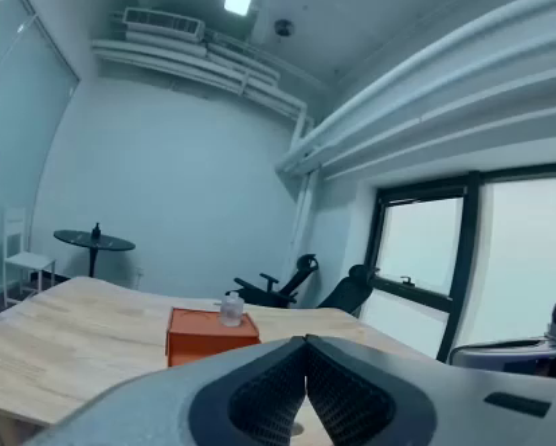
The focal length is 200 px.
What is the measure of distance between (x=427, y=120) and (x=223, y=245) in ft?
7.439

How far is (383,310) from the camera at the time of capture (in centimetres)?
147.2

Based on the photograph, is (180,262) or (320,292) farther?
(180,262)

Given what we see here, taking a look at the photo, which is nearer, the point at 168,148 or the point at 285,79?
the point at 168,148

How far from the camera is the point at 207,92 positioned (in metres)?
2.332

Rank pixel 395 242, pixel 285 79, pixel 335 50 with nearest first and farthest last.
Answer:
pixel 395 242 < pixel 335 50 < pixel 285 79

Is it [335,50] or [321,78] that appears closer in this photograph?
[335,50]

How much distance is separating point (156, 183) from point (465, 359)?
2575 mm

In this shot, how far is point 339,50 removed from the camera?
182.4cm

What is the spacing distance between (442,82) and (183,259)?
267.5 centimetres

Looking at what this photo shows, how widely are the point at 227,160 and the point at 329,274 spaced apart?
1.757 m

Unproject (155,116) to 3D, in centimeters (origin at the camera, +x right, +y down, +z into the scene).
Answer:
(-145.3, -126.3, 209.8)

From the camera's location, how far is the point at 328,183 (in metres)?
2.287

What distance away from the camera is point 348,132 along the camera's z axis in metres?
1.477

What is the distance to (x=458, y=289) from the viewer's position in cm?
90.5

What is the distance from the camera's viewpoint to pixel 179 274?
7.203ft

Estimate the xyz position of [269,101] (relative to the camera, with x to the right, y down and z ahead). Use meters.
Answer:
(-0.123, -1.465, 2.272)

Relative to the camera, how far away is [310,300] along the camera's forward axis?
1.972 m

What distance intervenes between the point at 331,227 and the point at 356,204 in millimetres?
378

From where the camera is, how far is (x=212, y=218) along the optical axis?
2.330 metres

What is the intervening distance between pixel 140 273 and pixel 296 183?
7.200 ft

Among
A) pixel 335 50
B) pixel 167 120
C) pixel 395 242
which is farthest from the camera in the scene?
pixel 167 120

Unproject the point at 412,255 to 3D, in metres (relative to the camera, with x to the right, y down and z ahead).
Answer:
(1.059, 0.250, 1.384)
